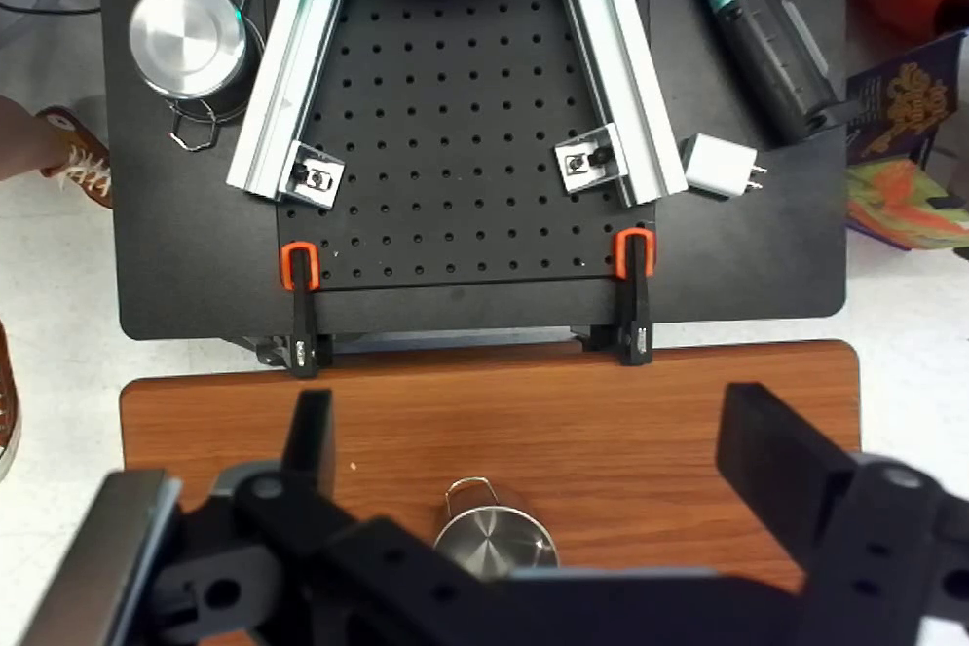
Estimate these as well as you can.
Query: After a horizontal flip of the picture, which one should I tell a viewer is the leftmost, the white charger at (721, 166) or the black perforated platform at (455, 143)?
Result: The white charger
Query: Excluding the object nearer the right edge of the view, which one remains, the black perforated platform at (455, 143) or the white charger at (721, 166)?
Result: The black perforated platform
